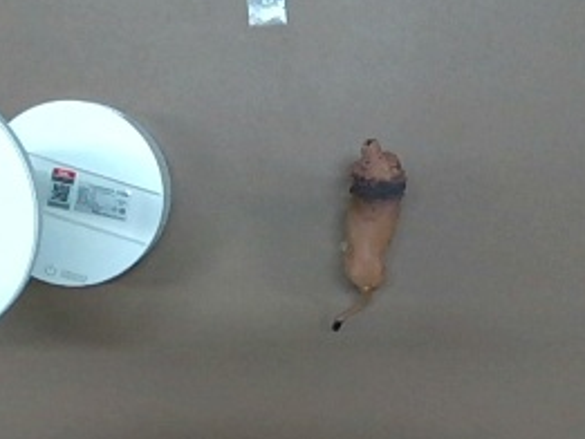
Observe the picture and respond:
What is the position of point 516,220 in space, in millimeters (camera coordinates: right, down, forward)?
(147, 2, 581)

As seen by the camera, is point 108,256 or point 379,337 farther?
point 379,337

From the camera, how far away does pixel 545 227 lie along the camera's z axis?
1.907ft

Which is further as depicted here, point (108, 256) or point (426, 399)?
point (426, 399)

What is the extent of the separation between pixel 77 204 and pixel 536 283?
30.5cm

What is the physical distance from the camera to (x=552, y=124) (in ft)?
1.89

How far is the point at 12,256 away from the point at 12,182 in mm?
30

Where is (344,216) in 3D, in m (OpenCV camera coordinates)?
(0.033, -0.001, 0.579)

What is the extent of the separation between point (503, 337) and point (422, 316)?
56 millimetres

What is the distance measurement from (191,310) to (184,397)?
62 mm

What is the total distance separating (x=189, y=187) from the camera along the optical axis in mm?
577

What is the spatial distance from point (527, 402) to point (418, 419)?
2.97 inches

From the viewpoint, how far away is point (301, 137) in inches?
22.63

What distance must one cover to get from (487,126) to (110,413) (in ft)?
1.04

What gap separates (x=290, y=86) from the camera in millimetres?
572

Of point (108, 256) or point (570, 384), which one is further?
point (570, 384)

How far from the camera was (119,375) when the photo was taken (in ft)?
1.93

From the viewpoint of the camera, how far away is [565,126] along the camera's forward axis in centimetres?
57.6

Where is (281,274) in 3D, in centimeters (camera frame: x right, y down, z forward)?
(-0.8, 3.7, 58.2)

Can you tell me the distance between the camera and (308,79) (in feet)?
1.88

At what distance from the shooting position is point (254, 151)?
57.5 centimetres
